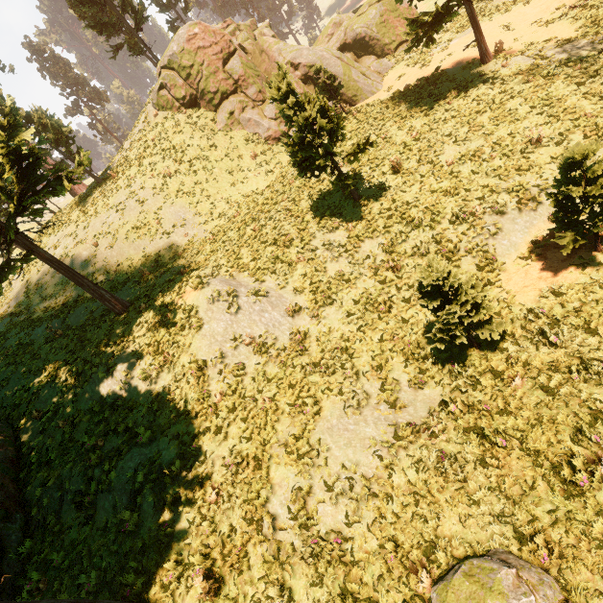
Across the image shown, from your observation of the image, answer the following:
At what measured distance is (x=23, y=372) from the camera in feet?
50.3

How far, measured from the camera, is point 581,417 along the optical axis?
6.24 m

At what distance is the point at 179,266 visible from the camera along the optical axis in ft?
57.3

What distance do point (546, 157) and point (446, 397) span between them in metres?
10.7

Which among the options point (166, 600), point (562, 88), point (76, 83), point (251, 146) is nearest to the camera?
point (166, 600)

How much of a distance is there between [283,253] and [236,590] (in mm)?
11479

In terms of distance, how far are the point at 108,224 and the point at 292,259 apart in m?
17.9

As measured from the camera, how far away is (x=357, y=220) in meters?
14.0

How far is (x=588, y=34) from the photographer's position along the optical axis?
15.2m

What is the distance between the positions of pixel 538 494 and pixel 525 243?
26.9 feet

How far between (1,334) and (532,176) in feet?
95.5

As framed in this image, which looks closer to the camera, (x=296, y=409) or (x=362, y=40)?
(x=296, y=409)

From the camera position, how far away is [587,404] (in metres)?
6.38

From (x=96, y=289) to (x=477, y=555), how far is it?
17086 mm

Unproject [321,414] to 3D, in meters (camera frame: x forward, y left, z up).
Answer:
(8.98, -0.58, -3.29)

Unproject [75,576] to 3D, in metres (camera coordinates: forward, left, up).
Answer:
(8.50, 6.21, -7.57)

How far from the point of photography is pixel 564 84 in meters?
13.6

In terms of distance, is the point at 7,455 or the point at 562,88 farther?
the point at 562,88

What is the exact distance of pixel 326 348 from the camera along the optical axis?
1103 cm

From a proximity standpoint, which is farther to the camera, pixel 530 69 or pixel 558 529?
pixel 530 69

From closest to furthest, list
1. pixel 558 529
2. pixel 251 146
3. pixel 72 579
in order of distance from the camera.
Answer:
1. pixel 558 529
2. pixel 72 579
3. pixel 251 146

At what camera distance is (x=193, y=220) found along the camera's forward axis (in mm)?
22263

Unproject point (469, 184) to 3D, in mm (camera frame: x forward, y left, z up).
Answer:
(12598, -6904, 4799)
